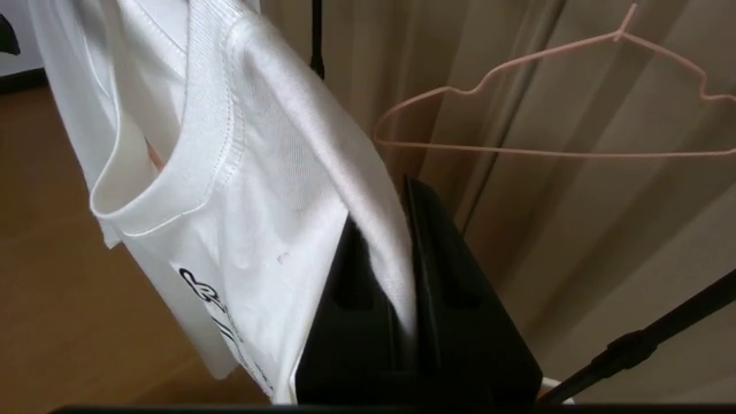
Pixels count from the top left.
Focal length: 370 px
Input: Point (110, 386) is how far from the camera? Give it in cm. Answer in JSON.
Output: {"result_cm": 93.9}
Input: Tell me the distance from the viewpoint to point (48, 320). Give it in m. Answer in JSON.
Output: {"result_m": 1.021}
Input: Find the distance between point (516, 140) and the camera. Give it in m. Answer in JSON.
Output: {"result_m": 0.890}
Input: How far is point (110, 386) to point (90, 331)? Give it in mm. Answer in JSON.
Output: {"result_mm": 177}
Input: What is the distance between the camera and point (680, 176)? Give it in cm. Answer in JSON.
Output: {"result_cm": 63.6}
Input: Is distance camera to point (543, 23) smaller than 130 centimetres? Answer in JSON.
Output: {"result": true}
